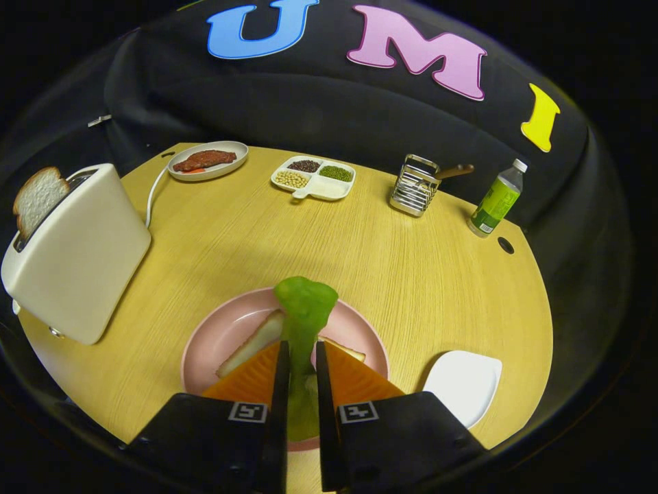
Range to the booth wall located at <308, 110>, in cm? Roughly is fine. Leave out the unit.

49

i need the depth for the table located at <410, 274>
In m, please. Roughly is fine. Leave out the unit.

0.31

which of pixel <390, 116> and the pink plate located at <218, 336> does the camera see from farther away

pixel <390, 116>

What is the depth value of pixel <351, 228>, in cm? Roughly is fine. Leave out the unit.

37

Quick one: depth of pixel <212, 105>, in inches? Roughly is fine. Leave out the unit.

19

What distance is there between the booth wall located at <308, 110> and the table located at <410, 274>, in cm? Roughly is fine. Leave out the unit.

52

